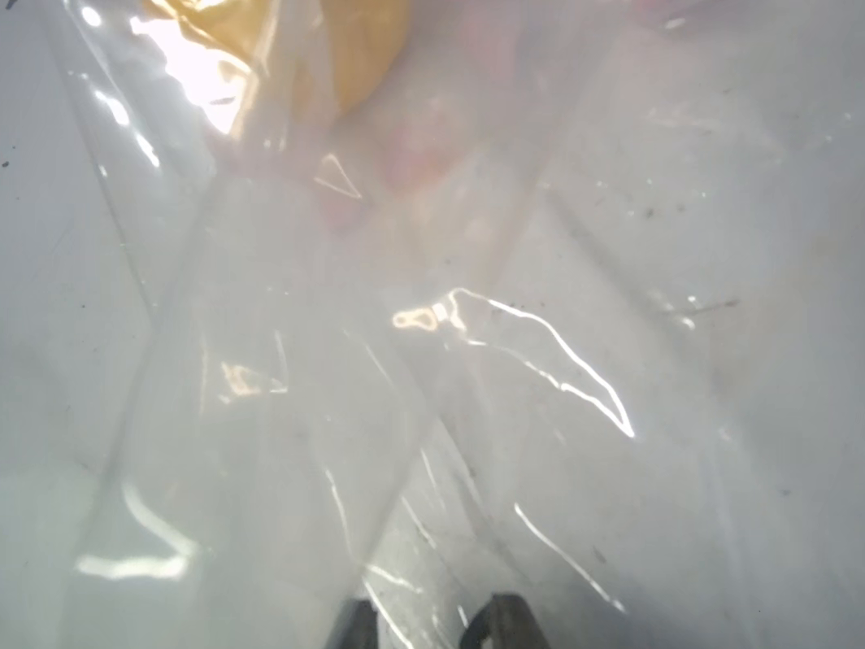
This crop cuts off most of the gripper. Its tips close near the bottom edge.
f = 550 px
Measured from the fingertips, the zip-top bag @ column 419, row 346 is 57 millimeters away.
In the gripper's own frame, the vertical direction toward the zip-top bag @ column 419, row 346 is up.
